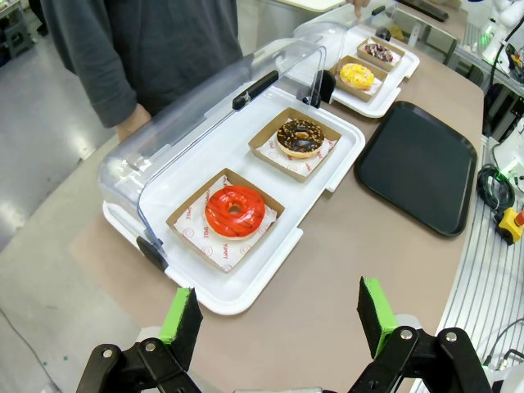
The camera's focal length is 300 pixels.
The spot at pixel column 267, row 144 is 1.8 cm above the table.
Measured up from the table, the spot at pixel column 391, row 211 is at 0.0 cm.
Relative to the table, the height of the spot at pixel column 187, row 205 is 2.4 cm.
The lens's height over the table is 44.3 cm.
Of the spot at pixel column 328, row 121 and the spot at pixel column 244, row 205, the spot at pixel column 244, row 205 is higher.
